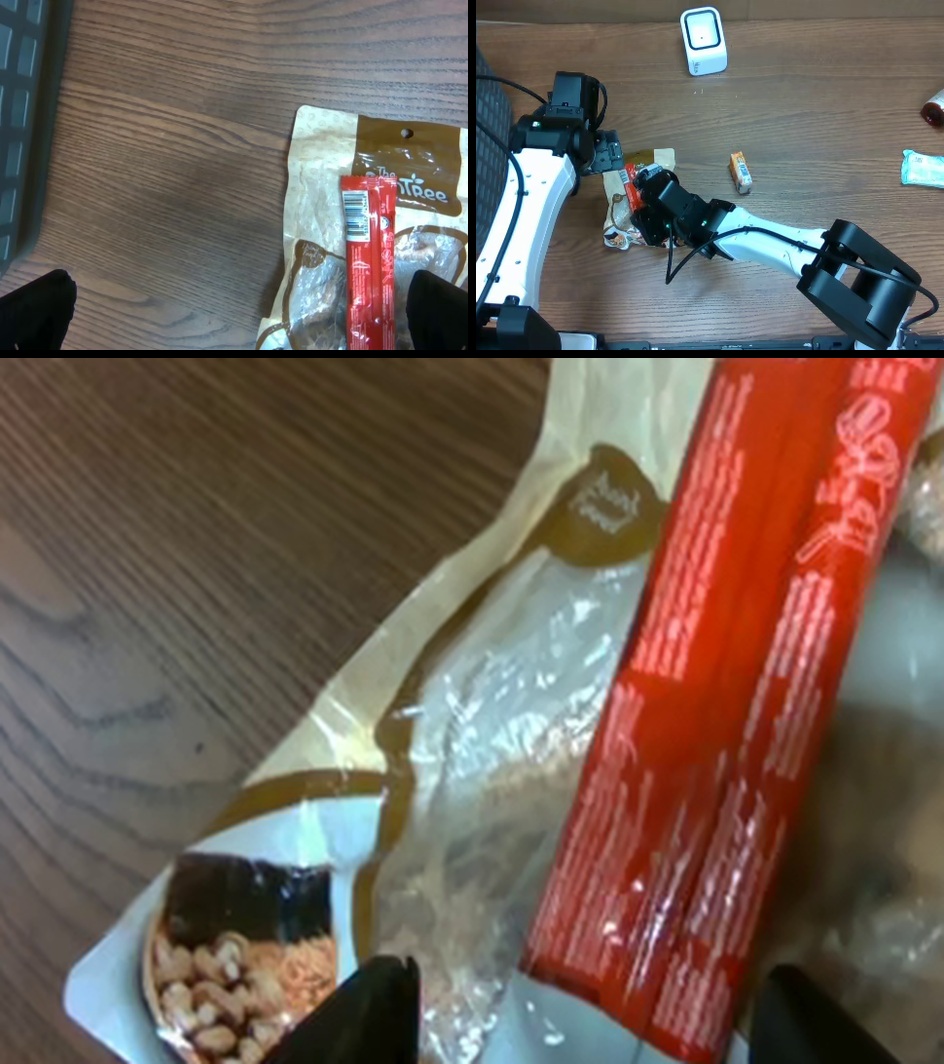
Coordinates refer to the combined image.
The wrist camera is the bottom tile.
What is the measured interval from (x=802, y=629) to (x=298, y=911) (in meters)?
0.095

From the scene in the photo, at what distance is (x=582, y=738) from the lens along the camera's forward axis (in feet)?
0.445

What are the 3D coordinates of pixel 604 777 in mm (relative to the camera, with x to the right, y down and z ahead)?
(17, 8, 112)

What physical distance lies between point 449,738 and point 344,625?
0.170 ft

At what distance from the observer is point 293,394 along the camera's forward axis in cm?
20.6

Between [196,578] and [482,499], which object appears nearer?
[482,499]

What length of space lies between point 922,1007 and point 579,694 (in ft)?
0.212

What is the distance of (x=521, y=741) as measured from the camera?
141mm

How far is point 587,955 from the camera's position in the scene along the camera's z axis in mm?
107

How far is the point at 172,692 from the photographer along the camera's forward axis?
21.1cm

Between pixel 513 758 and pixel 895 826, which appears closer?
pixel 895 826

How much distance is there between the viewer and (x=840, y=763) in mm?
104

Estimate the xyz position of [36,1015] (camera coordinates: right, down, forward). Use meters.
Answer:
(-0.097, 0.069, 0.218)

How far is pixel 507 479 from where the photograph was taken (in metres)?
0.172

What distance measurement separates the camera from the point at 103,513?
235mm

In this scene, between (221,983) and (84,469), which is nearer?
(221,983)

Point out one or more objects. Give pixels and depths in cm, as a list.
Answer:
- red stick packet (780, 598): 10.1 cm

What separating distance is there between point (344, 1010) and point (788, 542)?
0.070m
